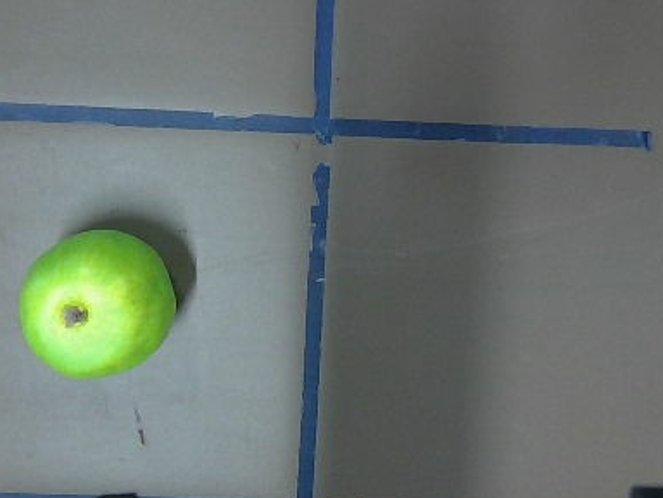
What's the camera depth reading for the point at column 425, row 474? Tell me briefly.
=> Estimated at 50.8 cm.
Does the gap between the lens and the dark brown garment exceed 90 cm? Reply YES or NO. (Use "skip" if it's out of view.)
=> skip
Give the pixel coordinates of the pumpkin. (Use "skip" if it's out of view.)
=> skip
